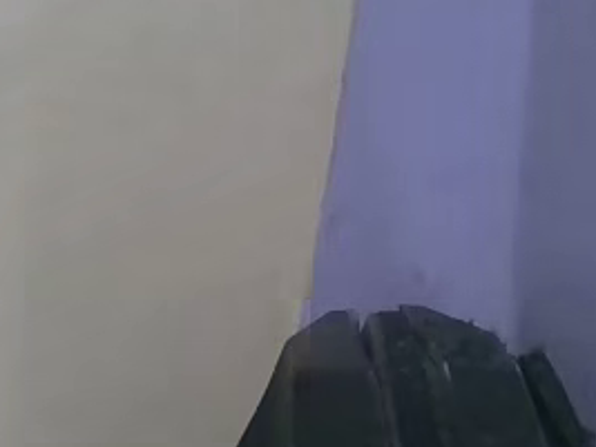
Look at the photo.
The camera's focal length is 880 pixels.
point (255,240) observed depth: 4.6 in
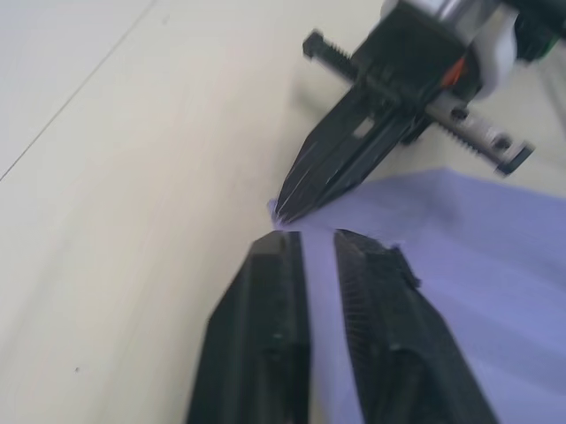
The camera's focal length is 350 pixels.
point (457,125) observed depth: 5.7 in
